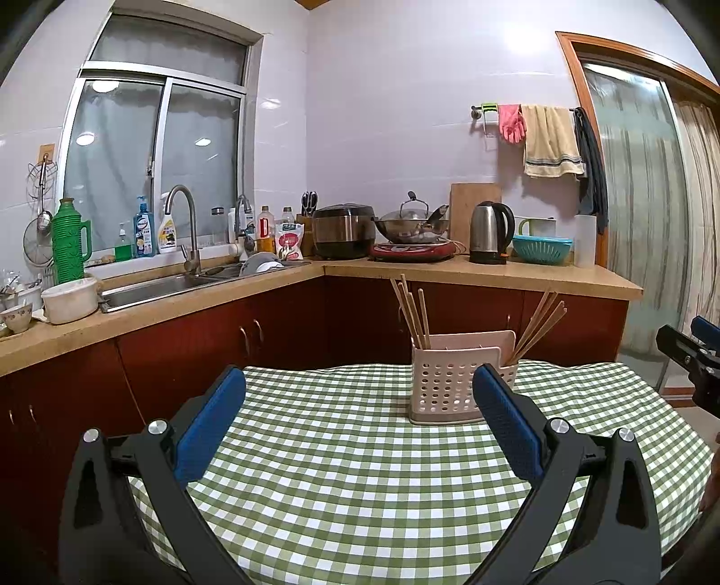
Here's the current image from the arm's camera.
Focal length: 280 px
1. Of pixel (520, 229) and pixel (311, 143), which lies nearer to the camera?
pixel (520, 229)
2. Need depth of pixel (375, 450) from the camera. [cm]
37.7
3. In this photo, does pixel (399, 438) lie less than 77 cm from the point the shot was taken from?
Yes.
